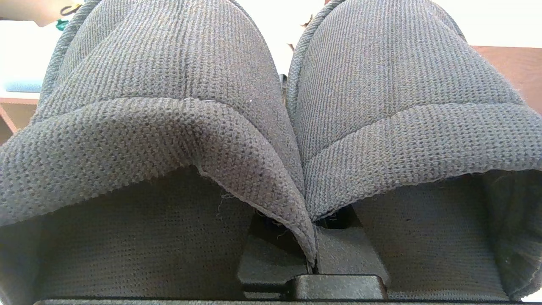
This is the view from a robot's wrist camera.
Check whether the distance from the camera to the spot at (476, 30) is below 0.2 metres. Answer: No.
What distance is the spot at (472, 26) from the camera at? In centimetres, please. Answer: It's roughly 57.0 centimetres from the lens.
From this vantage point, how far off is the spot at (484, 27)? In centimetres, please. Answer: 57.1 centimetres from the camera.
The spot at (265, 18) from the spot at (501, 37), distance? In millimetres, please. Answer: About 535 millimetres, straight-line.
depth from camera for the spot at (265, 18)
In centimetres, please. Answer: 70.7 centimetres, roughly.
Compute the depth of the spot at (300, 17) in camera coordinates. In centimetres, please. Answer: Depth: 70.6 centimetres.
